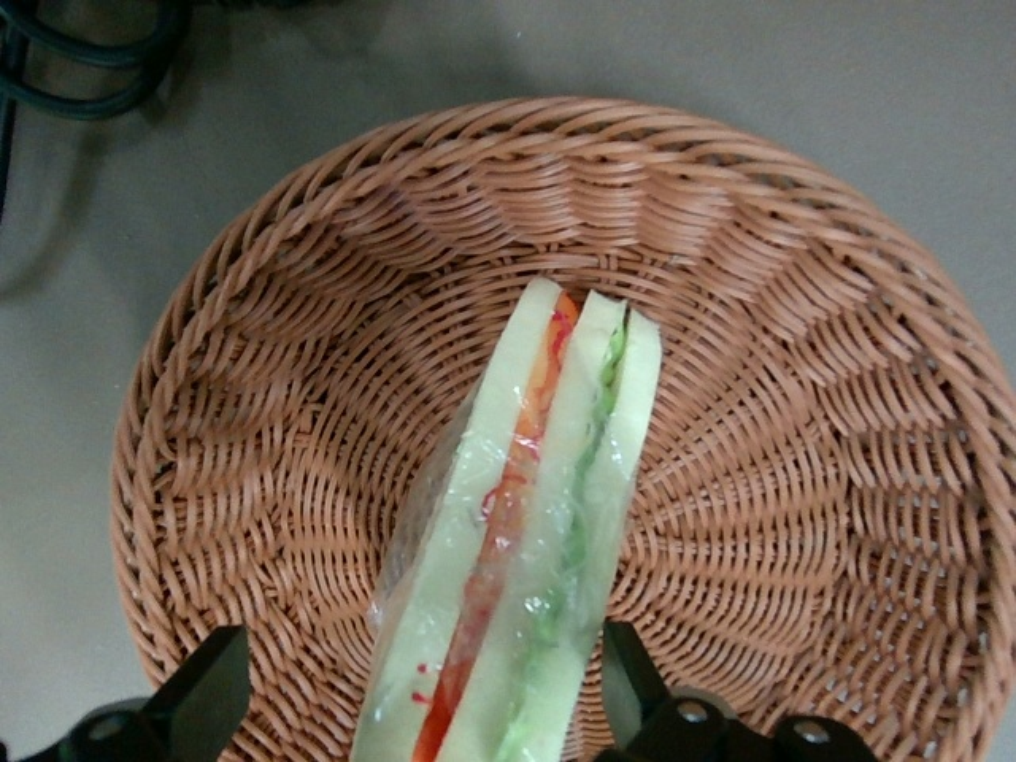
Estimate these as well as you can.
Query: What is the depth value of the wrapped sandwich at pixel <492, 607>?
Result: 16.0 cm.
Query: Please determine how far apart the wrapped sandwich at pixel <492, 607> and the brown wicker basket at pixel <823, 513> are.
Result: 13.9 cm.
